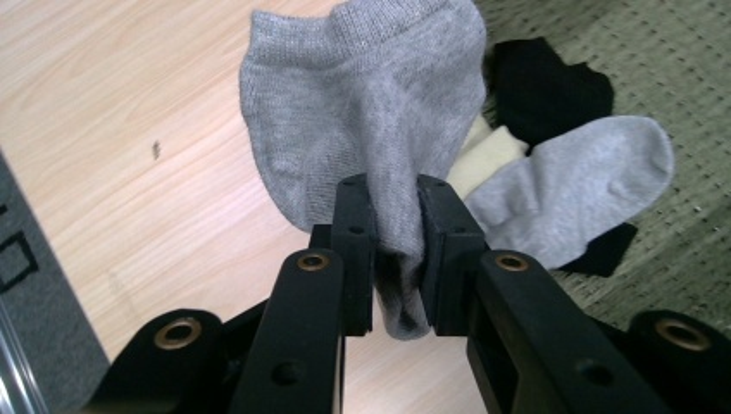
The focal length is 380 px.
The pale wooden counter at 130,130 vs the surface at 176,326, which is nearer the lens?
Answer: surface at 176,326
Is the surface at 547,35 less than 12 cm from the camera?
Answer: no
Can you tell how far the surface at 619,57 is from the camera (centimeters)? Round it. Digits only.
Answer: 30
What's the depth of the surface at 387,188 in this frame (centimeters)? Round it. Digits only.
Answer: 9
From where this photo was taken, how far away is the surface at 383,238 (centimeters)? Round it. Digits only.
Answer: 9
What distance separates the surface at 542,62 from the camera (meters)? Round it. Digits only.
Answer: 0.27
